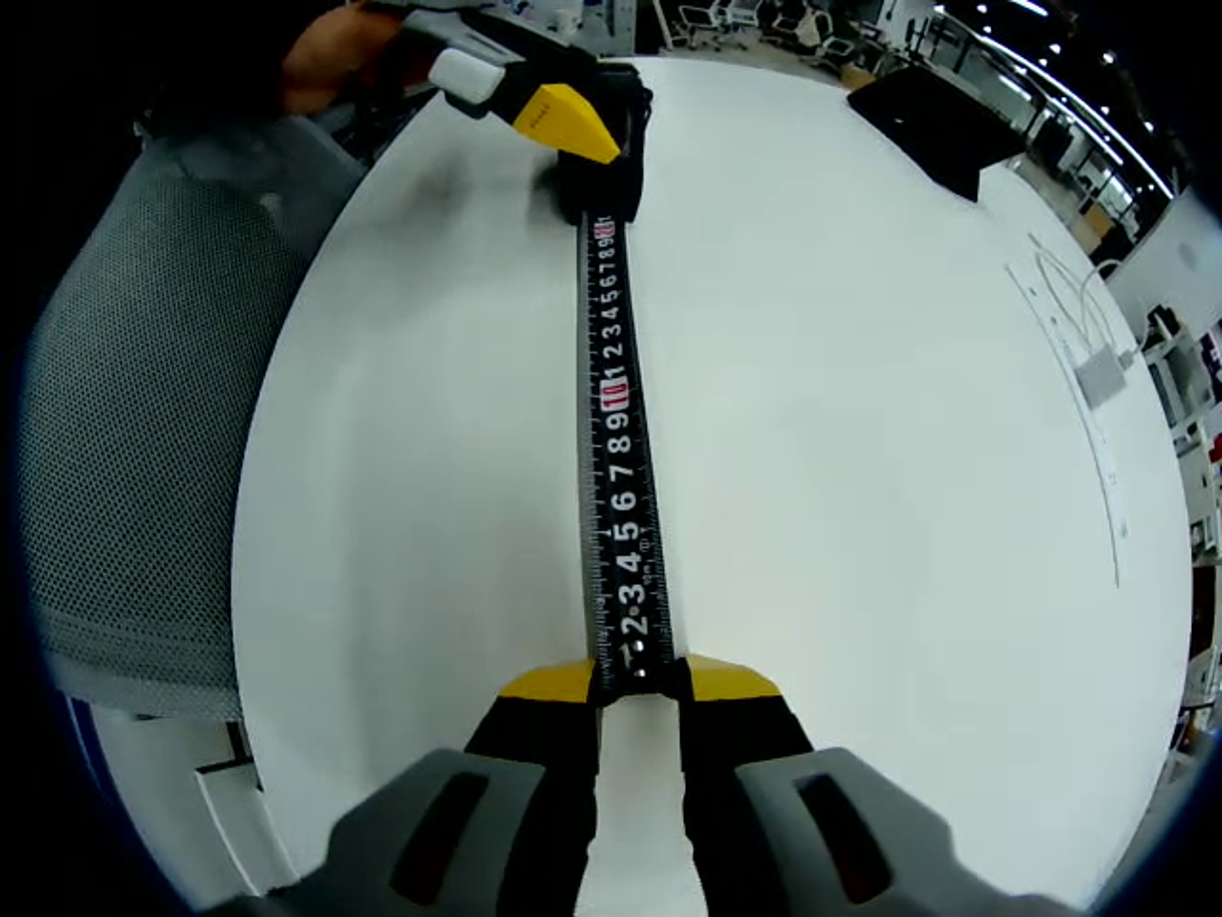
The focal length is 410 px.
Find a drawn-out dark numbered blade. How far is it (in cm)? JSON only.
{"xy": [625, 574], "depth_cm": 12.1}
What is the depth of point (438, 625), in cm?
12.5
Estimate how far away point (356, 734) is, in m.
0.11
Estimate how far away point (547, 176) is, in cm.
20.9
